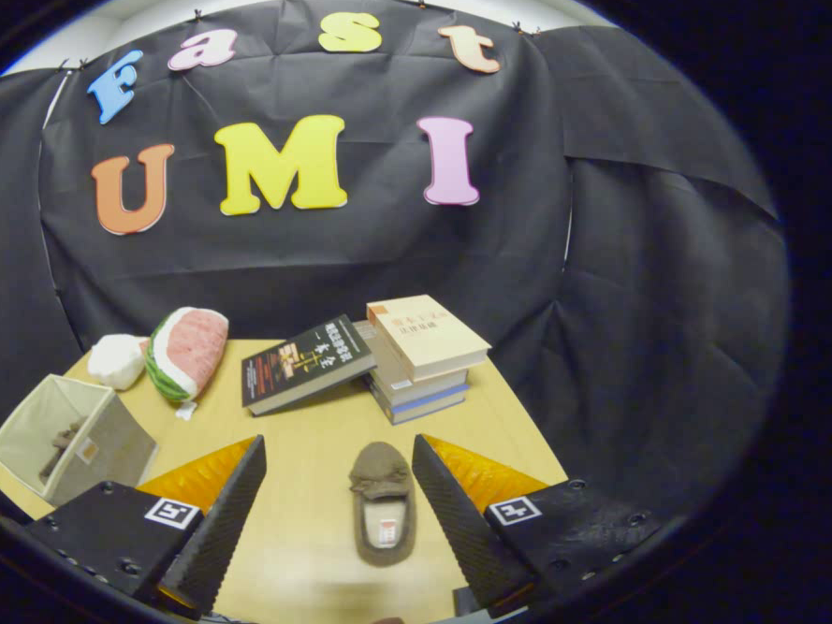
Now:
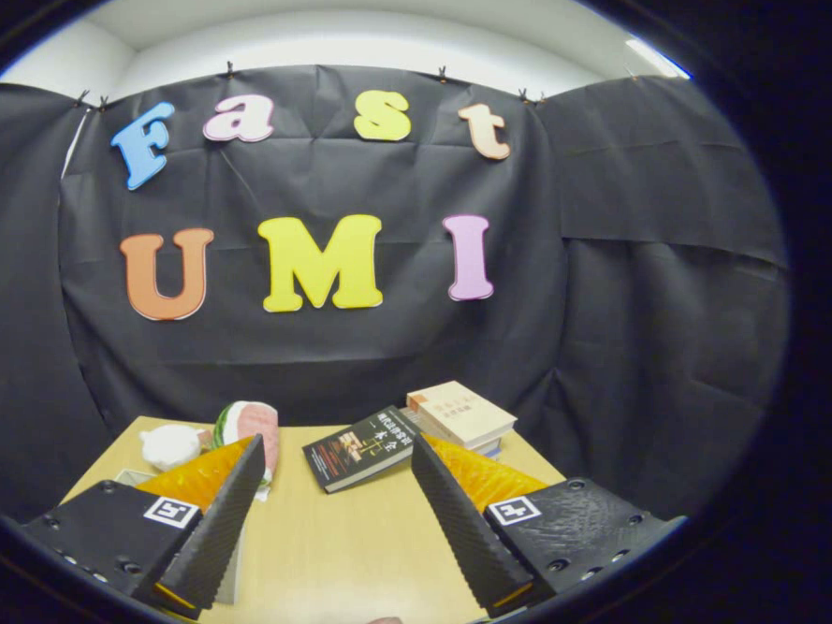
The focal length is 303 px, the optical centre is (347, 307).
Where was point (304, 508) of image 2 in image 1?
[228, 432]
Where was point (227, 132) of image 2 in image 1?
[190, 61]
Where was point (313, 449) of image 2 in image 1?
[250, 362]
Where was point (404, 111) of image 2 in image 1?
[375, 28]
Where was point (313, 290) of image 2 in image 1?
[271, 190]
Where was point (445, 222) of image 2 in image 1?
[421, 123]
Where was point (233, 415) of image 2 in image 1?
[172, 321]
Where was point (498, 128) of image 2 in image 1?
[485, 47]
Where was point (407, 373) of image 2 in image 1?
[378, 285]
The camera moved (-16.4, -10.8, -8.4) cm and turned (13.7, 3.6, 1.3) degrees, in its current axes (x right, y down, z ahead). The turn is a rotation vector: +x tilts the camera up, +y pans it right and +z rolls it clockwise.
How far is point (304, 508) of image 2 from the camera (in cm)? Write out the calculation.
Match in image 1: (228, 432)
Lens distortion: too large to triangulate
Depth: about 48.4 cm
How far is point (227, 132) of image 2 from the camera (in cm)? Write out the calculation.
Match in image 1: (190, 61)
Lens distortion: too large to triangulate
Depth: about 76.6 cm
